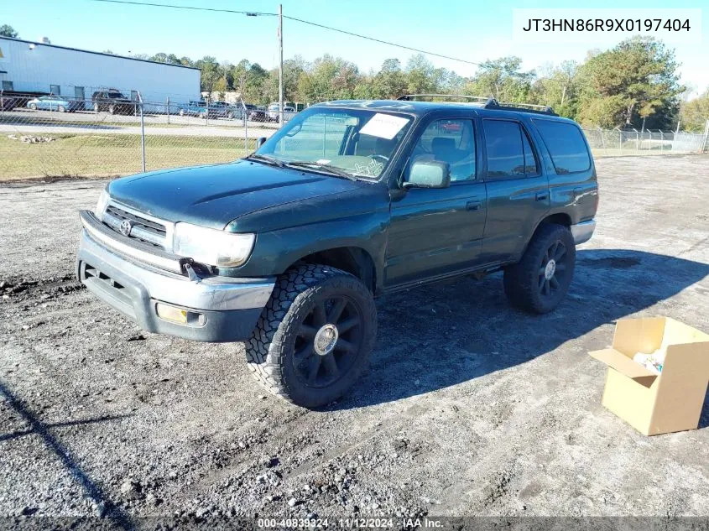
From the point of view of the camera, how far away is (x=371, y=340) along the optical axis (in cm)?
394

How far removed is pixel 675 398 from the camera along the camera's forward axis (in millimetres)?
3715

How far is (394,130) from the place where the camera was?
435 cm

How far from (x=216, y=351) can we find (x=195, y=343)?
0.22m

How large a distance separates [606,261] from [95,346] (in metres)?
6.76

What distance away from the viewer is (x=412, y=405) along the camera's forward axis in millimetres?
3881

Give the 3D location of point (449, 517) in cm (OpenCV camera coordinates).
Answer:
(46, 122, 284)

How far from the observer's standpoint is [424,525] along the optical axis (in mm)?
2766

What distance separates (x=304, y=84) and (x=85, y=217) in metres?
70.1

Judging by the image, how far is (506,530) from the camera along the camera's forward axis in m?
2.77

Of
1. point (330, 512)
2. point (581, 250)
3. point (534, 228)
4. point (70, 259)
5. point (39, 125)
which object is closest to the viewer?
point (330, 512)

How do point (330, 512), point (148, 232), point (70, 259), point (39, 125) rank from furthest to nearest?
point (39, 125), point (70, 259), point (148, 232), point (330, 512)

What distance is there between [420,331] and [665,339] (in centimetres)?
191

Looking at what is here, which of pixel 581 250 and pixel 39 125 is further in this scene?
pixel 39 125

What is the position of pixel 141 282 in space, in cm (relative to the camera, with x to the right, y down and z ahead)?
(-123, 10, 336)

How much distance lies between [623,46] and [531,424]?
61.5 meters

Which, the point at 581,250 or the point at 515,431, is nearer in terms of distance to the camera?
the point at 515,431

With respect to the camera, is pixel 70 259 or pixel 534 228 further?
pixel 70 259

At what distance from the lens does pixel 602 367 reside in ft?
15.6

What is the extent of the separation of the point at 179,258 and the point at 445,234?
2.08 m

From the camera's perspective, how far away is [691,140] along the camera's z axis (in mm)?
43562

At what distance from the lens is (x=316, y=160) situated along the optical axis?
4.46 meters

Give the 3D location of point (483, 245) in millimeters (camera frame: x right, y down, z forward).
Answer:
(1094, -170, 4938)
